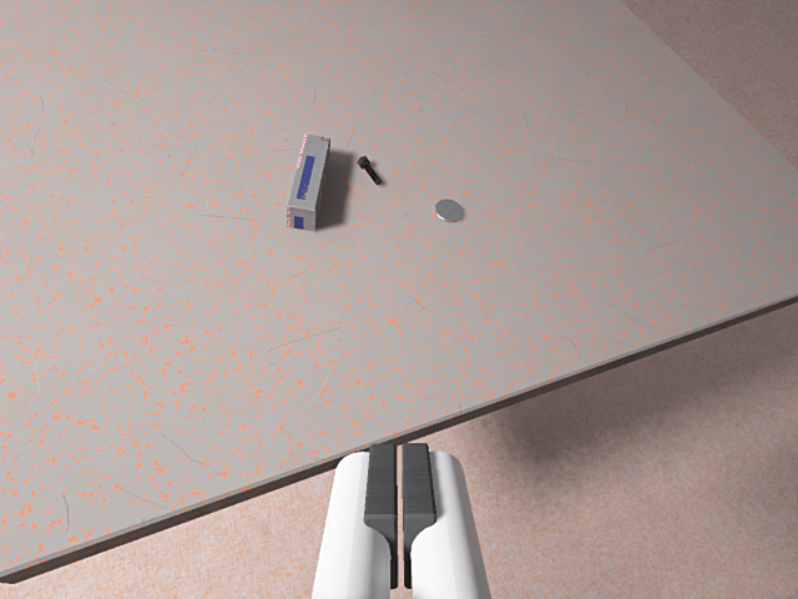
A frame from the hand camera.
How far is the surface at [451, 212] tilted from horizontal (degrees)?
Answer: around 0 degrees
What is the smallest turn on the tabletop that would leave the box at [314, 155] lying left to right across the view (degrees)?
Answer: around 86 degrees
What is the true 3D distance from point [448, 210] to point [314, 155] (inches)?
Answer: around 4.6 inches
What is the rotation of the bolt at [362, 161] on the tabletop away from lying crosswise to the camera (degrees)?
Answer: around 58 degrees
